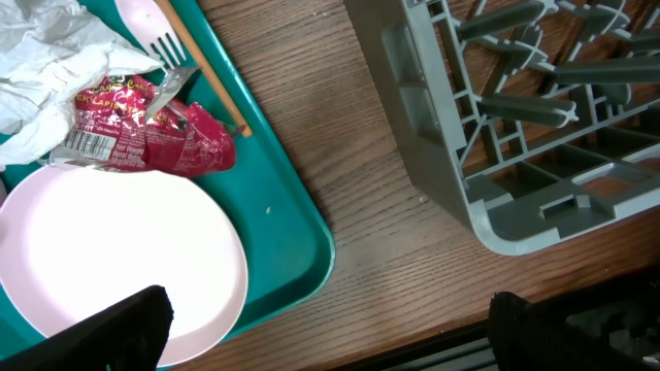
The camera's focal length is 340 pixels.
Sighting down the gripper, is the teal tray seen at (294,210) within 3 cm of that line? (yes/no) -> No.
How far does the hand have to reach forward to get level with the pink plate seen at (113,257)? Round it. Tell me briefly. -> Close to 15 cm.
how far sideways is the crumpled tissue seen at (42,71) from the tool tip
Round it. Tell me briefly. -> From here, 17 cm left.
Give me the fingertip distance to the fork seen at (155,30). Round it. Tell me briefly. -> About 22 cm from the fork seen at (155,30).
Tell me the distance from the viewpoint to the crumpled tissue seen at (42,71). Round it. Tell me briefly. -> 19 cm.
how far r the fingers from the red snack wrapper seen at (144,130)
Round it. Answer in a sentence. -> I'd put it at 20 cm.
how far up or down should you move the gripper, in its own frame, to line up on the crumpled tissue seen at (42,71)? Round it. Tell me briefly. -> 5 cm up in the tool frame.
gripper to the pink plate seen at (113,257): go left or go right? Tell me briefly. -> Left, that's it.
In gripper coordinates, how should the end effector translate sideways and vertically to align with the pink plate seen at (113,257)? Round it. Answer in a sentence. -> Go 18 cm left and 10 cm down.
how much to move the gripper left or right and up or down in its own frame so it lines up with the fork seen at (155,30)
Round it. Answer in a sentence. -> Aligning the claw with the fork seen at (155,30) in the gripper frame takes 12 cm left and 7 cm up.
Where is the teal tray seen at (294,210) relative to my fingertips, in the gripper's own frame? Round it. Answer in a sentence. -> Go 3 cm left, 6 cm down and 16 cm forward.
